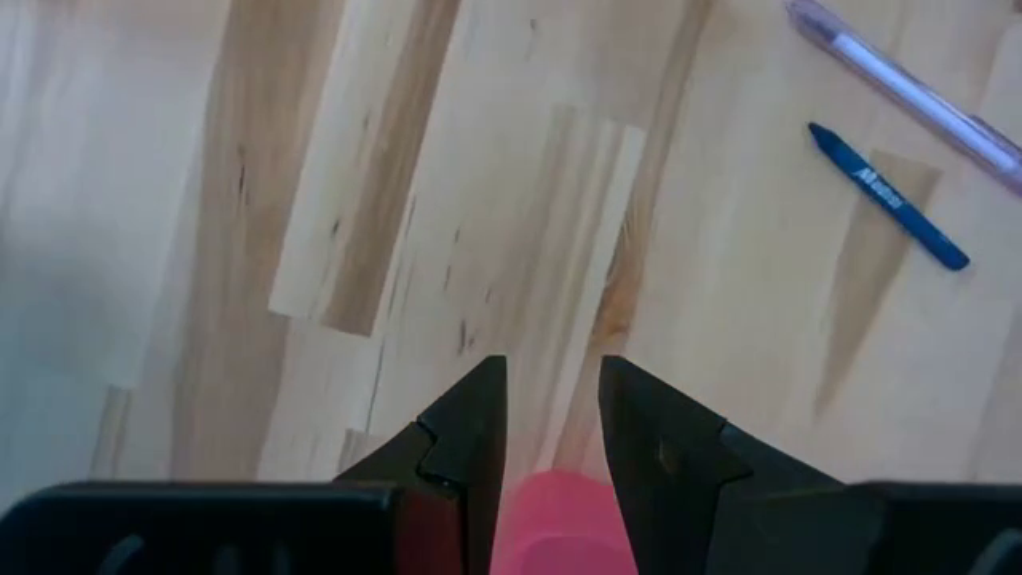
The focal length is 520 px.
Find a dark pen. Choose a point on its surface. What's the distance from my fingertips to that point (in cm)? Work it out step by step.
Where the fingertips would meet: pixel (562, 382), depth ≈ 11.0 cm
Dark pen: pixel (856, 168), depth ≈ 21.2 cm
Forward = object depth - fingertip depth = 21.2 - 11.0 = 10.2 cm
Right of the fingertips ≈ 13.2 cm
Down from the fingertips ≈ -7.0 cm
Distance = √(forward² + right² + down²) = √(10.2² + 13.2² + (-7.0)²) = 18.1 cm
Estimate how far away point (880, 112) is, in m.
0.215
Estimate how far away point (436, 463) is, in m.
0.063
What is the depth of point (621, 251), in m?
0.215
